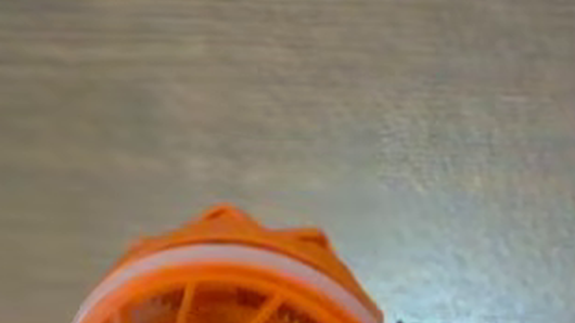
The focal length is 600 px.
pixel (533, 8) distance from viewpoint (centimeters)	22.9
pixel (25, 253) depth (centimeters)	22.5
estimated depth of pixel (332, 212) (centimeters)	23.3
pixel (518, 199) distance to camera (centimeters)	23.9
